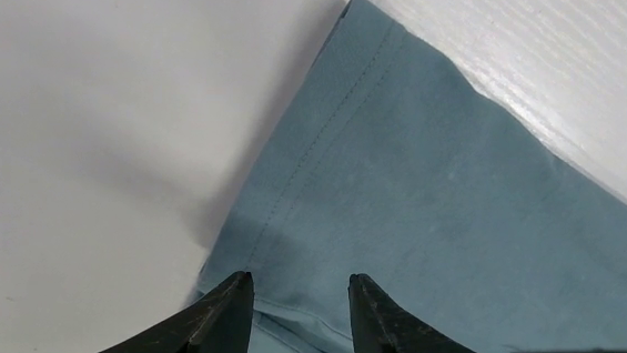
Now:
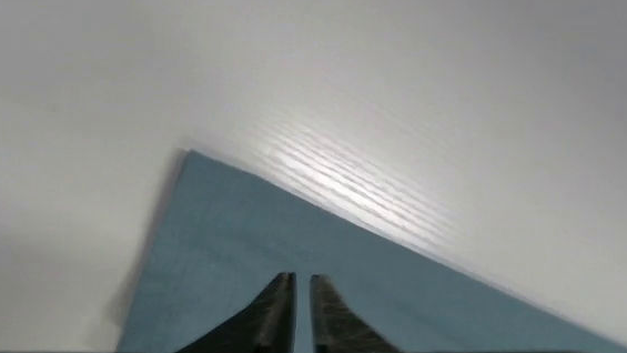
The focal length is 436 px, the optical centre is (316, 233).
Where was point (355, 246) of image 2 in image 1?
[573, 196]
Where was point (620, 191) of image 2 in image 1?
out of view
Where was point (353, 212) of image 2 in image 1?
[581, 145]
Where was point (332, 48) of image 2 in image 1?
out of view
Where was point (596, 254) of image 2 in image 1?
out of view
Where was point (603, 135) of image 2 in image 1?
out of view
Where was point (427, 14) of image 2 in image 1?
out of view
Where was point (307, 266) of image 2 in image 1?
[501, 219]
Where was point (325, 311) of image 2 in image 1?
on the gripper
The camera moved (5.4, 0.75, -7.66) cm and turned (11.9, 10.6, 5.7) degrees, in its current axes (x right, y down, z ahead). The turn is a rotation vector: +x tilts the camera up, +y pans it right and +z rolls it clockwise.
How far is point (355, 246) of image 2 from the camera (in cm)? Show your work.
Match in image 1: (573, 196)
Lens distortion: small
Without the rotation = (573, 196) rotated by (-11.9, -10.6, -5.7) degrees = (474, 267)
Shift in x = 474 - 355 = 119 px
Pixels from centre = 474 - 316 = 158 px
Depth = (focal length * move right - pixels from centre * move ahead) / shift = (436 * 5.4 - 158 * (-7.66)) / 119 = (2354.4 - (-1210.28)) / 119 = 3564.68 / 119 = 30.0 cm
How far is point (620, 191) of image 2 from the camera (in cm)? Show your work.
Match in image 1: out of view, so can't triangulate
Depth ~ 38.2 cm
